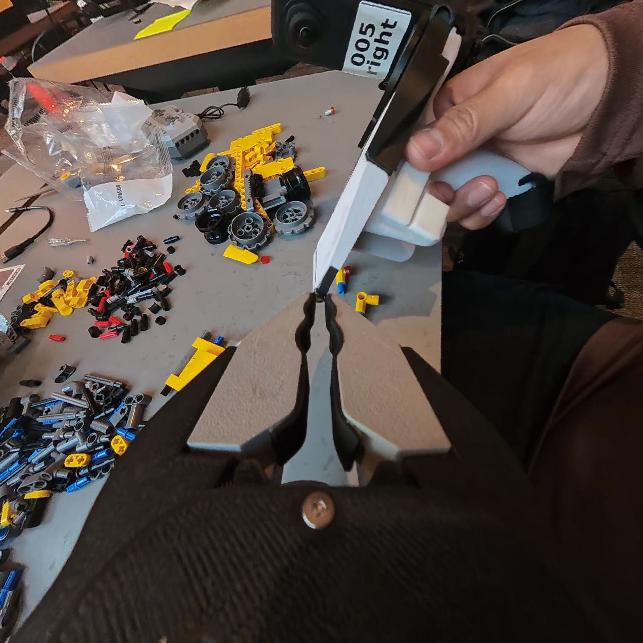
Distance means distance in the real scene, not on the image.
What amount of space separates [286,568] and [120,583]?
0.083ft

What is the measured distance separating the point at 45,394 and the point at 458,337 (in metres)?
0.370

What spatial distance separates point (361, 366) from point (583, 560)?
0.578 feet

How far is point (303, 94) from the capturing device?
39.7 centimetres

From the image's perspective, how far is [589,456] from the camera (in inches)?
6.49

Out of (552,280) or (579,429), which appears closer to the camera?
(579,429)

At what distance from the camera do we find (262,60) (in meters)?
0.446

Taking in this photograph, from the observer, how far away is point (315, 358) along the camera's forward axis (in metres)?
0.189

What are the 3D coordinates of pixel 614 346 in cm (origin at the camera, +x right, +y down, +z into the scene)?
(24.2, 2.1, 22.3)

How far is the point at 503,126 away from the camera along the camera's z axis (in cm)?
13.6

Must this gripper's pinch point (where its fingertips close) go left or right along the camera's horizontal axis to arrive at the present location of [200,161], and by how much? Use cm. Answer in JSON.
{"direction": "left", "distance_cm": 16.3}

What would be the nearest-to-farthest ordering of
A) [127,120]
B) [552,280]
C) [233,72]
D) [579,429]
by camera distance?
[579,429]
[127,120]
[233,72]
[552,280]

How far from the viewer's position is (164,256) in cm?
27.7

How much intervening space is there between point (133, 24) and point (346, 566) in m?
0.831

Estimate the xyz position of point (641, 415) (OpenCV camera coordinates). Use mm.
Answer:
(180, 53, 152)

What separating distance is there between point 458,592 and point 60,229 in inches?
19.97

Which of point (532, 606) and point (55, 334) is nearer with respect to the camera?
point (532, 606)

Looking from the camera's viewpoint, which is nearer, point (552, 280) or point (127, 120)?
point (127, 120)

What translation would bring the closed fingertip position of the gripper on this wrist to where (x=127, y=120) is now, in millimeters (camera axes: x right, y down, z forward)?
(-239, -233, 181)

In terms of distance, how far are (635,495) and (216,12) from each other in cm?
69.6

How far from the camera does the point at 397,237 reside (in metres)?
0.145

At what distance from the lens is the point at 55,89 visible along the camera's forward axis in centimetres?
31.0

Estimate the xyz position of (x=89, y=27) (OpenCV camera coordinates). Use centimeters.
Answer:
(-50.9, -64.5, 59.2)

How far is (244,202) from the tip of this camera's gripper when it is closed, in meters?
0.180

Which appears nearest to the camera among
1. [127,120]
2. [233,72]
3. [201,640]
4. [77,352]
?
[201,640]

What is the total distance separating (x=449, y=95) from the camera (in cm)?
15.1

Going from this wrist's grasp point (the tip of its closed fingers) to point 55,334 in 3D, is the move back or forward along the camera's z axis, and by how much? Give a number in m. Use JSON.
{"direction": "forward", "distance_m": 0.105}
